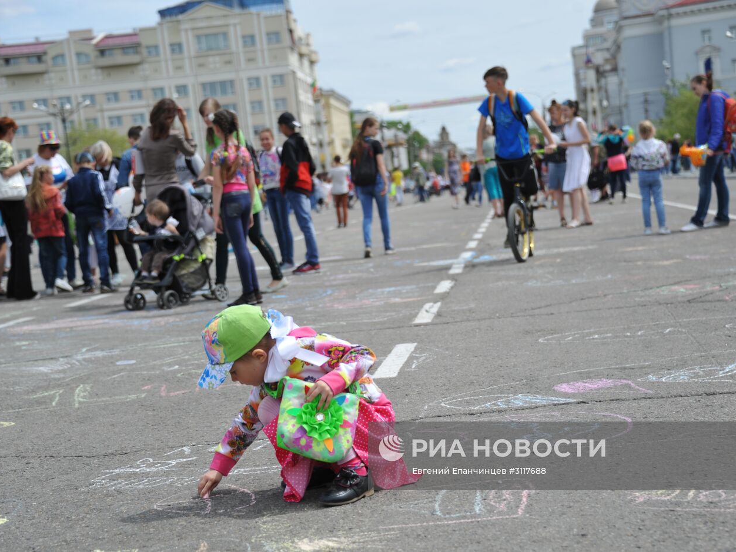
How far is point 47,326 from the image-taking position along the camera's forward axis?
9.91 m

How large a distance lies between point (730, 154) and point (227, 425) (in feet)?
36.5

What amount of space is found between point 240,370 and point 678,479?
5.07ft

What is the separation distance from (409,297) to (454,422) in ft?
16.3

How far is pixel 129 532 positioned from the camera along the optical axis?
3.49m

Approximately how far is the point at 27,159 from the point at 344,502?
10274 mm

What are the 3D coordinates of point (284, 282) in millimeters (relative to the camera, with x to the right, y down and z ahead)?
(-902, 70, 11047)

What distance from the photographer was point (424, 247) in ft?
51.0

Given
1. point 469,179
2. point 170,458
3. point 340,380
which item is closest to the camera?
point 340,380

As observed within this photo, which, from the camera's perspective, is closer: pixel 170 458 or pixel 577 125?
pixel 170 458

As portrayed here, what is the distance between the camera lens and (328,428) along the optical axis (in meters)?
3.57

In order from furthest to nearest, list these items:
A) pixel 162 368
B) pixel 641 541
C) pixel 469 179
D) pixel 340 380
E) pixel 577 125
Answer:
1. pixel 469 179
2. pixel 577 125
3. pixel 162 368
4. pixel 340 380
5. pixel 641 541

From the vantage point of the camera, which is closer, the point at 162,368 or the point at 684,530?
the point at 684,530

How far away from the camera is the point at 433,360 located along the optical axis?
6203 millimetres

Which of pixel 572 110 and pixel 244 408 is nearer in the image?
pixel 244 408

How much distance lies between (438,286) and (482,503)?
6733mm

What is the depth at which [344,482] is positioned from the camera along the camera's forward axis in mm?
3641

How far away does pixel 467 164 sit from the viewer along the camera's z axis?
38219mm

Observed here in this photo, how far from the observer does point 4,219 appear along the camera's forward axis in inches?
509

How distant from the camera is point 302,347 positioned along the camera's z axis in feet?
11.9

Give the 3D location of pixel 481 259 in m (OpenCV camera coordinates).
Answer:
(1.39, -0.20, 12.57)

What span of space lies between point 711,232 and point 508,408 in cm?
908

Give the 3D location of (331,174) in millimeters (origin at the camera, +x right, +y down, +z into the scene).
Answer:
(-1028, -2829, 28719)
